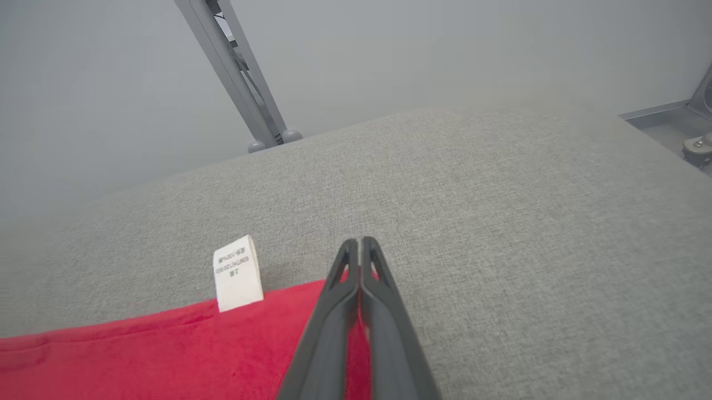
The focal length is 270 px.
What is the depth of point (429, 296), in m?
0.13
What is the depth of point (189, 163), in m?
0.58
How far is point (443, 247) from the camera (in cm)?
14.8
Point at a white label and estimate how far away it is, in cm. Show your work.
Location: (237, 274)
Opposite edges: (231, 242), (241, 306)
Apparent span = √((241 − 231)² + (306 − 242)²) = 65 px
Real span ≈ 3.1 cm
Distance = focal length × real span ÷ apparent span = 270 × 3.1 ÷ 65 = 12.9 cm
